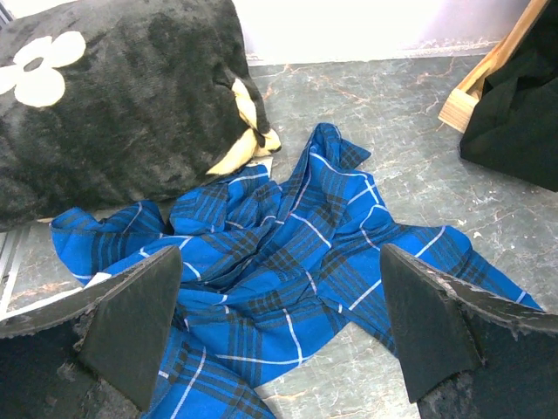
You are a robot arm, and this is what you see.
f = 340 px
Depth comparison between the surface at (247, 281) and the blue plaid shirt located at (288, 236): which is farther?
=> The blue plaid shirt located at (288, 236)
